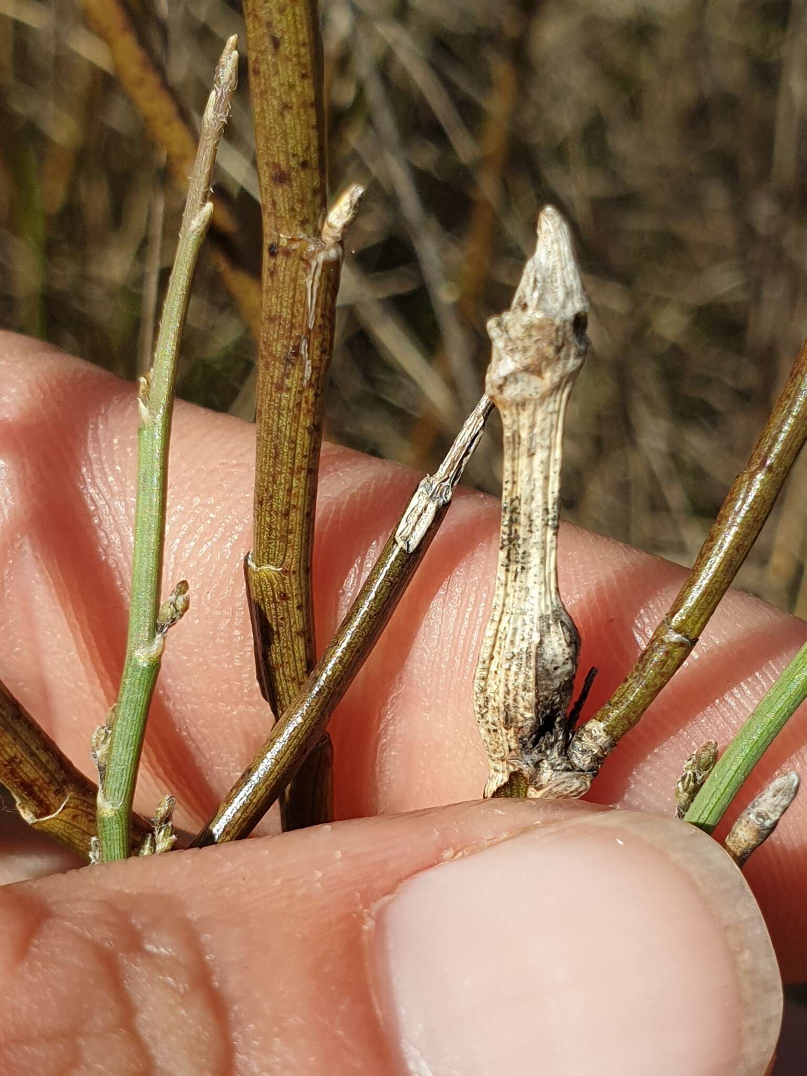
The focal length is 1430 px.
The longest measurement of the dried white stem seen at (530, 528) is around 0.024 m.
